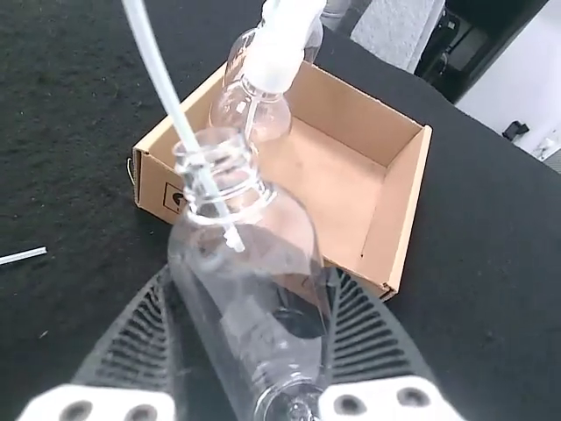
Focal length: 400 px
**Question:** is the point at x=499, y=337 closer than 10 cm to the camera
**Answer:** Nope

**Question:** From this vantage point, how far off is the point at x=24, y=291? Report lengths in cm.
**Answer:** 19.5 cm

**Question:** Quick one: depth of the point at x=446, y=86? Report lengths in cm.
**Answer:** 112.8 cm

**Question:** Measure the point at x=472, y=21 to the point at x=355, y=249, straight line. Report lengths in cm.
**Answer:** 98.8 cm

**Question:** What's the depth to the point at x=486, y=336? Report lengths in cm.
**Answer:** 26.0 cm

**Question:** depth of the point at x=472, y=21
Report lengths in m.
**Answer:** 1.002 m

